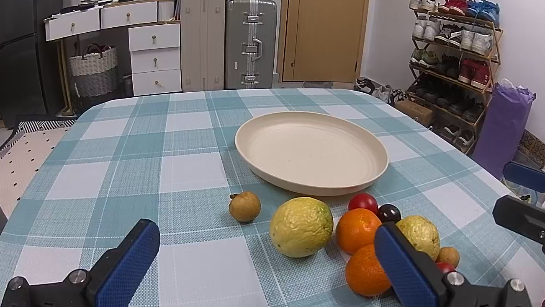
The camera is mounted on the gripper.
hey, in this photo is the cream plate at 311,153 on the left or right side of the bumpy yellow fruit at 420,235?
left
So to get the small brown fruit at 245,206 to the cream plate at 311,153, are we moving it closer to the camera or farther from the camera?
farther
If the bumpy yellow fruit at 420,235 were slid to the cream plate at 311,153, which way would it move in the image, down or up?
up
Look at the dark plum: is the big yellow-green citrus to its left or its right in the photo?
left
